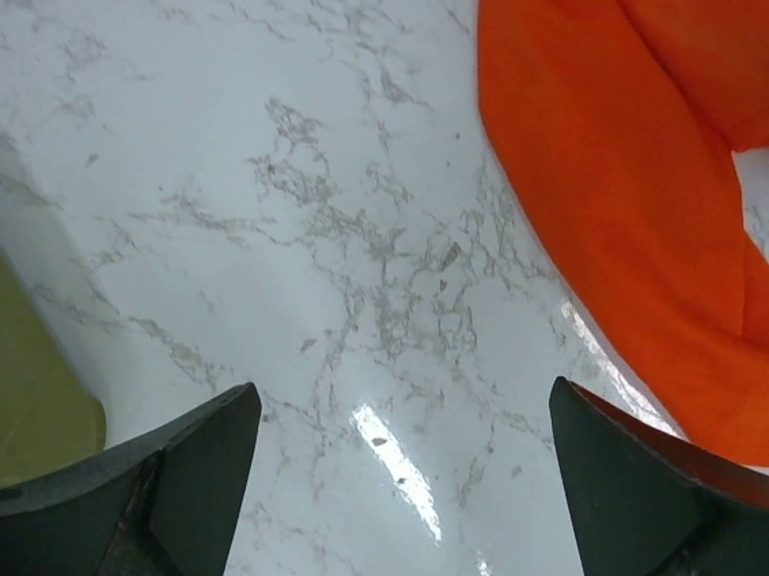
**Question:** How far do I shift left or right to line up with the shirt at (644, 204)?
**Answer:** Right by 6.5 in.

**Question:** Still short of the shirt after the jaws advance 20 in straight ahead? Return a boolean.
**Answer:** False

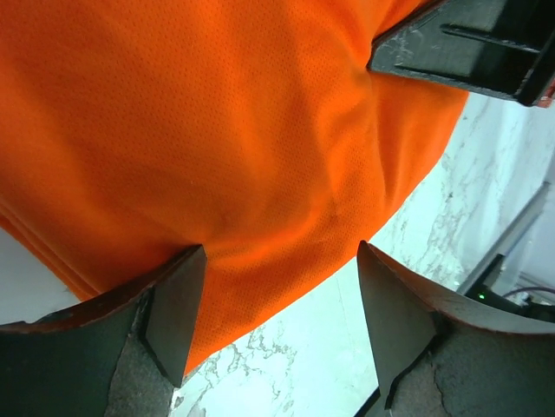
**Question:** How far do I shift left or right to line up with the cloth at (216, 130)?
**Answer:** Left by 0.8 in.

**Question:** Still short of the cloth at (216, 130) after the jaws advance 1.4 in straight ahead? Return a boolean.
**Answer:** False

